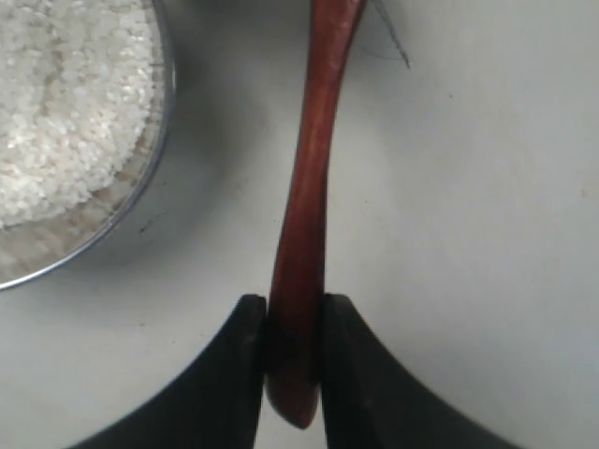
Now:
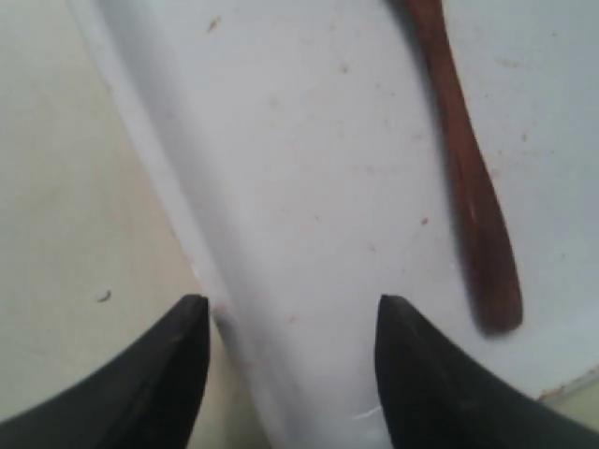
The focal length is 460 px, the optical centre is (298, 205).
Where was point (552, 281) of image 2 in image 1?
out of view
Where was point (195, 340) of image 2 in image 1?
on the gripper
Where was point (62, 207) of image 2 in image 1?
out of view
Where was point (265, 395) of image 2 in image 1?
out of view
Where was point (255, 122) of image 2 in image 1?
out of view
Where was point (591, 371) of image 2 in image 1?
out of view
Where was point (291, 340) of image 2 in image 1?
out of view
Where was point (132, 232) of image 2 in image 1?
out of view
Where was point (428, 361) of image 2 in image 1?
on the gripper
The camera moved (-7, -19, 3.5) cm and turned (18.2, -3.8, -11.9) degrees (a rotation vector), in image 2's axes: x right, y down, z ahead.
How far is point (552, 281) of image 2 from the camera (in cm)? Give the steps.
Same point in image 1: out of view, so can't triangulate
Depth by eye ~ 16.0 cm
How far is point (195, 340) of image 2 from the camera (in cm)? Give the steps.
Same point in image 1: it moves with the camera, so can't triangulate
Depth by eye ~ 10.0 cm
